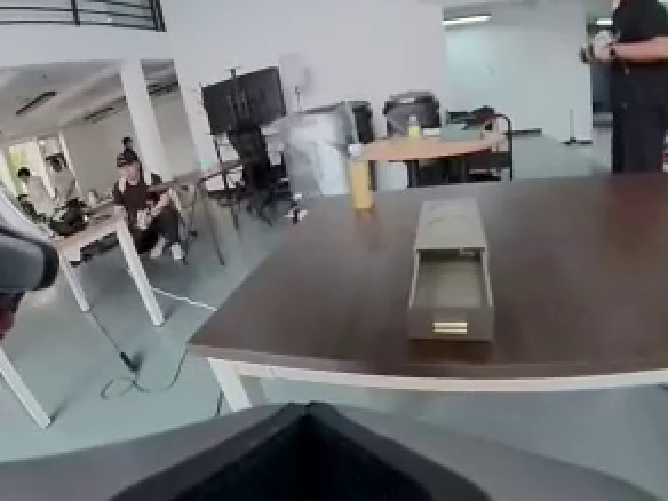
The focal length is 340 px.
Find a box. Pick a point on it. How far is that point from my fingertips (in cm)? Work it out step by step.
Where the fingertips would meet: at (285, 400), depth ≈ 10.7 cm
Box: at (451, 268), depth ≈ 55.7 cm
Ahead = object depth − fingertip depth = 55.7 − 10.7 = 45.0 cm
Right of the fingertips ≈ 25.2 cm
Down from the fingertips ≈ -0.1 cm
Total distance = √(ahead² + right² + down²) = √(45.0² + 25.2² + (-0.1)²) = 51.6 cm
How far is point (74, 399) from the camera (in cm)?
153.0
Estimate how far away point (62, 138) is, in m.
6.212
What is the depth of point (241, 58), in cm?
457.3
